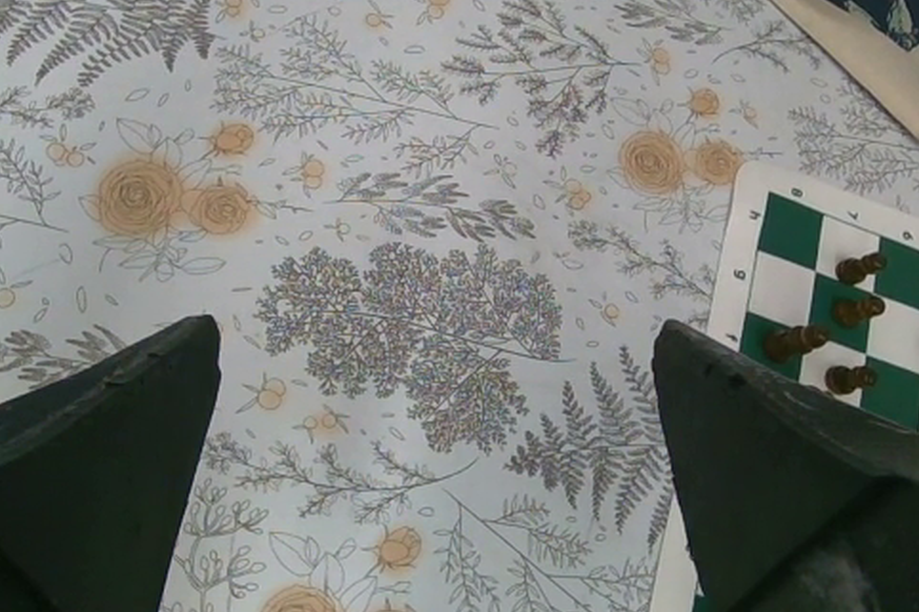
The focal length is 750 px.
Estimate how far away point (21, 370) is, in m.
0.34
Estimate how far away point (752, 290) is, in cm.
41.3
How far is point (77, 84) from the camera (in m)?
0.39
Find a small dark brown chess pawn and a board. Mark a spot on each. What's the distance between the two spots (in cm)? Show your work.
Small dark brown chess pawn: pixel (851, 311), depth ≈ 41.0 cm
Board: pixel (792, 225), depth ≈ 42.9 cm
Gap in the image plane ≈ 5.4 cm
Depth gap = 42.9 - 41.0 = 1.9 cm
Total distance = √(gap in the image plane² + depth gap²) = √(5.4² + 1.9²) = 5.7 cm
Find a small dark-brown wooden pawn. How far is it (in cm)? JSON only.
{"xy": [801, 340], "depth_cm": 37.7}
